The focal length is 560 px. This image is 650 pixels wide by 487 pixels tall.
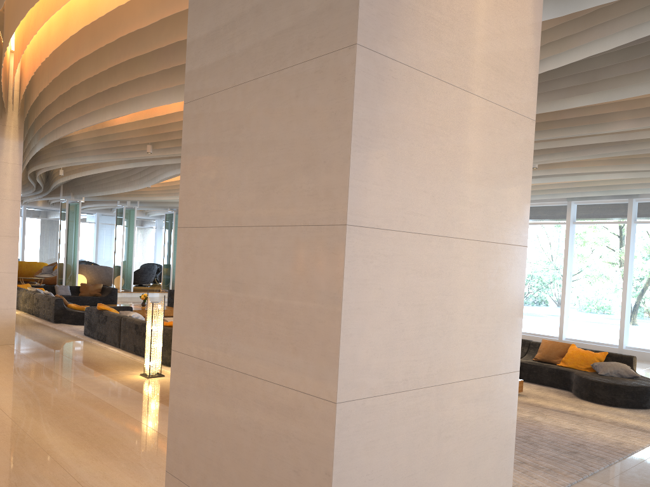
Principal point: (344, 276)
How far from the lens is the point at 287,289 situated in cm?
218

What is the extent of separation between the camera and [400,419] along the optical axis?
2.21 m

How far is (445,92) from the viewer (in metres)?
2.29

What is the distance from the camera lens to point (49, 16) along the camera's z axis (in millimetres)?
5577

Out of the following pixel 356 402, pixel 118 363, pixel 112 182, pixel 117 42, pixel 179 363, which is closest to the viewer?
pixel 356 402

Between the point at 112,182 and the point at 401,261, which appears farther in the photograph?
the point at 112,182

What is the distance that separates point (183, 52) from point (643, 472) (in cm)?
595

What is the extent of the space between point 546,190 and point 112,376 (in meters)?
9.98

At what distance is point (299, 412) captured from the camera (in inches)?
83.2

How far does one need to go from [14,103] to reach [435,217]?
9.86m

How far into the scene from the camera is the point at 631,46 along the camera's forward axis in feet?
16.9

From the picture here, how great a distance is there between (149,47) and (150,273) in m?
20.5

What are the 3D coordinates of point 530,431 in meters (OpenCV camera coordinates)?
(2.03, 1.70, 6.16)

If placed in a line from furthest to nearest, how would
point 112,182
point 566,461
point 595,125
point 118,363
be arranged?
point 112,182 → point 118,363 → point 595,125 → point 566,461

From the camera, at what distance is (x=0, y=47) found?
8.90 meters

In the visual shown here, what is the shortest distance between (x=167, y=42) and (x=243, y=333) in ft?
13.6

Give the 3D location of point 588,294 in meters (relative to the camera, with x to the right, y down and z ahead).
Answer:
(5.71, 0.44, 13.19)

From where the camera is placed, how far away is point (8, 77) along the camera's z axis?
938cm

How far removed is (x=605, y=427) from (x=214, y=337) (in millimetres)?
5552

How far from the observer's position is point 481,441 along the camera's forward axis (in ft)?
8.59

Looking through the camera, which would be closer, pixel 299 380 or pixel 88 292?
pixel 299 380

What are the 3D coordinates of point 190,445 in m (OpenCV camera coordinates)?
(-0.74, 0.82, 2.71)

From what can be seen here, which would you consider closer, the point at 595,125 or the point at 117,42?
the point at 117,42
